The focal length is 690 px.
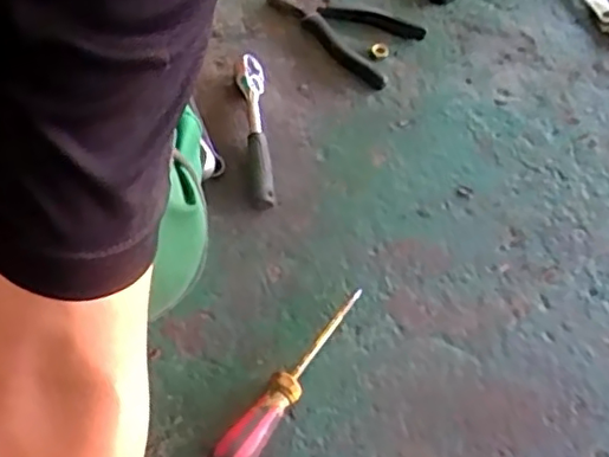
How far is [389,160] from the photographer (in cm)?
76.0

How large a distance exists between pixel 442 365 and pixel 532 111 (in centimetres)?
32.7

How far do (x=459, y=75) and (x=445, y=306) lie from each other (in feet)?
0.97

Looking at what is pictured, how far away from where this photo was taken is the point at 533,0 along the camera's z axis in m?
0.93

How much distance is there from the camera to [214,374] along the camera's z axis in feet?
2.00

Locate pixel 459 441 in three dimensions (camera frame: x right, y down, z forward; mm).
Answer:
(131, 185, 625)

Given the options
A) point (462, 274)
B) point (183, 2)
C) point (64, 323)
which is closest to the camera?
point (183, 2)

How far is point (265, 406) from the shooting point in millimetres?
582

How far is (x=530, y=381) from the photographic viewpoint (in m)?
0.67

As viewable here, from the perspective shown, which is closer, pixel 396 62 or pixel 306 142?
pixel 306 142

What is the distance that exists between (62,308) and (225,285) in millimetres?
392

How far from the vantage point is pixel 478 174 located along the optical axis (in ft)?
2.52

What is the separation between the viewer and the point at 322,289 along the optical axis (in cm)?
67.6

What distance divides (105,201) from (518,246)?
0.57 meters

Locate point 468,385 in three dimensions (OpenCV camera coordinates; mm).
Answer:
(147, 143, 657)

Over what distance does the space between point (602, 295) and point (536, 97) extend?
239mm

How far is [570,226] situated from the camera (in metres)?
0.76

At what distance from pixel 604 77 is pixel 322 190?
0.37 meters

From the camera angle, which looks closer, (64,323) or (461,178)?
(64,323)

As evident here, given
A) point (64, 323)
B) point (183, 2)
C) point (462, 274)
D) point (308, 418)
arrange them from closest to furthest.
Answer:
1. point (183, 2)
2. point (64, 323)
3. point (308, 418)
4. point (462, 274)

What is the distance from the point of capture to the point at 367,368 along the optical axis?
63.9cm

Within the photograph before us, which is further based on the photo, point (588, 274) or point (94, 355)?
point (588, 274)

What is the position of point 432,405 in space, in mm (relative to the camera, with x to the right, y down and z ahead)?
(110, 157, 635)
